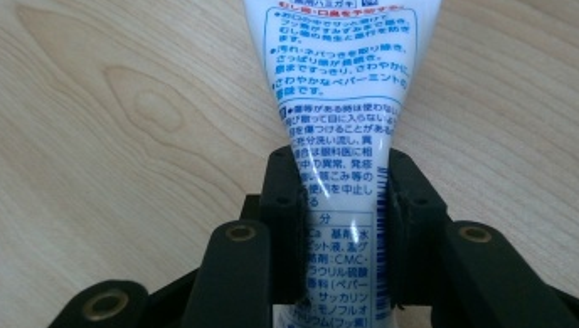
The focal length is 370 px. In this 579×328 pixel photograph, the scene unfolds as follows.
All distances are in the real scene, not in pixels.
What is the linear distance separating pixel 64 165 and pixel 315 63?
0.13m

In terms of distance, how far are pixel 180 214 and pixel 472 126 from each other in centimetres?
11.9

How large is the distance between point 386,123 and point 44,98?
15.4cm

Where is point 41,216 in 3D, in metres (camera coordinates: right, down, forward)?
(-0.104, 0.022, 0.159)

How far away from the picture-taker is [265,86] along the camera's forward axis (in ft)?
0.49

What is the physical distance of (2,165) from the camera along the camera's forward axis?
164mm

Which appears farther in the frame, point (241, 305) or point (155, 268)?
point (155, 268)

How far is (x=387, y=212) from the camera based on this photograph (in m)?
0.09

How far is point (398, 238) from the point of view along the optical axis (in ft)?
0.26

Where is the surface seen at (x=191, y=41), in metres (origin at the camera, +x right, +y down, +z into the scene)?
(-0.042, -0.053, 0.158)

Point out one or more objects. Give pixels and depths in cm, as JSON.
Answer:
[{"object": "white toothpaste tube", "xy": [337, 76], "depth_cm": 9.0}]

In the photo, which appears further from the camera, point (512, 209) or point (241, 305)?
point (512, 209)

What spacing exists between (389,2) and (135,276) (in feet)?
0.44

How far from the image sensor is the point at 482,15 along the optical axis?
14.0cm

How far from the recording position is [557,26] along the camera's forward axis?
5.34 inches

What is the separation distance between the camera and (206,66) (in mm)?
156

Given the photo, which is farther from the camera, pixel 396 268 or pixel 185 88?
pixel 185 88

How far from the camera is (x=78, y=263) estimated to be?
154mm
